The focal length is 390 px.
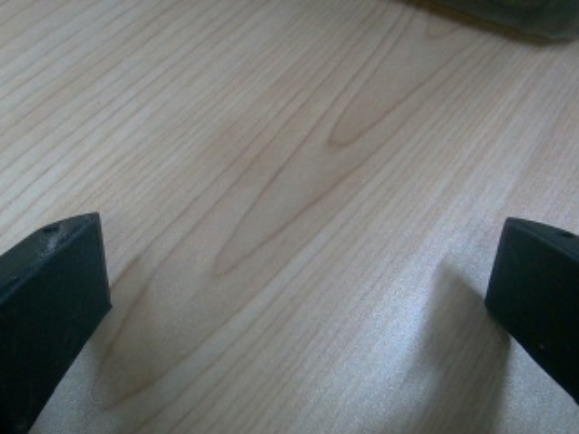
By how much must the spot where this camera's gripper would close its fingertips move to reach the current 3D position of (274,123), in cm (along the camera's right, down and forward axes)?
(-0.6, -3.6, 0.5)

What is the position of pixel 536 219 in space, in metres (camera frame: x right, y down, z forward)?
(0.067, 0.001, 0.112)

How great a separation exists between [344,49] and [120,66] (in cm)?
7.5

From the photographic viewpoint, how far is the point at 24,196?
0.338 feet

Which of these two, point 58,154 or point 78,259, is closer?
point 78,259

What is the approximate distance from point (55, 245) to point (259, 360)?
51 millimetres

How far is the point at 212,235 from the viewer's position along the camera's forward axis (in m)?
0.10

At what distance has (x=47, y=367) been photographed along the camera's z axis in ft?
0.21

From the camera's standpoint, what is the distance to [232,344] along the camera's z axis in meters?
0.09

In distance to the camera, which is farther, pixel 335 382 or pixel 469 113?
pixel 469 113

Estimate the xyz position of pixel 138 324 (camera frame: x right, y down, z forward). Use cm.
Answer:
(-3.6, 2.6, 9.1)

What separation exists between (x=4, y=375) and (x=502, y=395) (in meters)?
0.10

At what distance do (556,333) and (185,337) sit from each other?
0.08m

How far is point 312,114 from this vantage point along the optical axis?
12.1 centimetres

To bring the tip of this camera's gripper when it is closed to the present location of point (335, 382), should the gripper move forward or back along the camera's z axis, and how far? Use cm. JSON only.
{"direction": "back", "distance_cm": 2.4}

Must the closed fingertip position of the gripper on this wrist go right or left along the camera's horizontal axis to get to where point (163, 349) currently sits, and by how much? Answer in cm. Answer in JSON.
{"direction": "left", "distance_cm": 3.0}

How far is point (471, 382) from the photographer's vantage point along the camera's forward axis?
9.3 cm

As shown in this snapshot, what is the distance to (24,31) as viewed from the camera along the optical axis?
129mm

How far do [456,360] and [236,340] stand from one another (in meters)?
0.05

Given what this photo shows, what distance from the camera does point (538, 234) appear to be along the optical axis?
0.259ft

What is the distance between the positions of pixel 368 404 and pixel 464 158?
0.07 metres

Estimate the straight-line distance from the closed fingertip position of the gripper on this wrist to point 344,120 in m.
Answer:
0.04

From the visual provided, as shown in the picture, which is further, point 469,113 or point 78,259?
point 469,113

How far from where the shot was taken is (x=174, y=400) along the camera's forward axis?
85 mm

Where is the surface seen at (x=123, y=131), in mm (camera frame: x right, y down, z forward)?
(-50, -26, 114)
